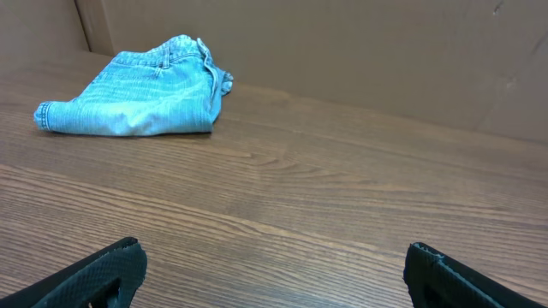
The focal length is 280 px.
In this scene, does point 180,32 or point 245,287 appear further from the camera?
point 180,32

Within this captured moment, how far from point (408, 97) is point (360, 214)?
13.70 inches

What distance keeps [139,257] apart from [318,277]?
0.688ft

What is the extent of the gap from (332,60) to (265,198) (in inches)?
13.64

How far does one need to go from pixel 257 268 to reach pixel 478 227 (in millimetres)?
293

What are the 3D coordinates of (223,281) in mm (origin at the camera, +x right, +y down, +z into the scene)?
(-47, 114, 249)

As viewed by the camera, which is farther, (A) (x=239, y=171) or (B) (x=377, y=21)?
(B) (x=377, y=21)

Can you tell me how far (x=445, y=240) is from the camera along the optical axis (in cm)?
32.7

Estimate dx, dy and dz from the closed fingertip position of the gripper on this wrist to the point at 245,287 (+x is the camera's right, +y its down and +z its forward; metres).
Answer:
(-0.026, 0.085, 0.152)

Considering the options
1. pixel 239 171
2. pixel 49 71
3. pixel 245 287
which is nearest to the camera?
pixel 245 287

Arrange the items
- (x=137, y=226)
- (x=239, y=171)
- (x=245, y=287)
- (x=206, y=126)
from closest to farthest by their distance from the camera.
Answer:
(x=245, y=287)
(x=137, y=226)
(x=239, y=171)
(x=206, y=126)

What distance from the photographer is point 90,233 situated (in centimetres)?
26.7

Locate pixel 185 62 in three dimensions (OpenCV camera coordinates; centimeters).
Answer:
(-16.3, -16.7, 50.2)

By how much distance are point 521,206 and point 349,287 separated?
1.074 feet

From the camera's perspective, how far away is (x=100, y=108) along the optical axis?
383mm

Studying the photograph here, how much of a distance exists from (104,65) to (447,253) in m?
0.694

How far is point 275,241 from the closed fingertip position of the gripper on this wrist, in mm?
205

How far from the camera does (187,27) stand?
1.846ft

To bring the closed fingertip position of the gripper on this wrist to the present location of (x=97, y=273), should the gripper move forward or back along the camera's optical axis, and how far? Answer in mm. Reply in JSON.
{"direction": "back", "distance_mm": 23}

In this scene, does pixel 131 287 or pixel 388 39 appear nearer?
pixel 131 287

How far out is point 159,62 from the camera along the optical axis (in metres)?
0.524

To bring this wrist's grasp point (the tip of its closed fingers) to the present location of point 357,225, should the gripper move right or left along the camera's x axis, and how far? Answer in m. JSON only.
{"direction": "right", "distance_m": 0.098}

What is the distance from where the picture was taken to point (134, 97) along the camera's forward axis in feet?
1.433

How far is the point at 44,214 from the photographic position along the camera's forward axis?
27.7 centimetres

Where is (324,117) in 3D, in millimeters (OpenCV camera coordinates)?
(95, -72, 542)

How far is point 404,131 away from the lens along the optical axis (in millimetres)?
543

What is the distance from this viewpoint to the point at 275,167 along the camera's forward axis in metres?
0.394
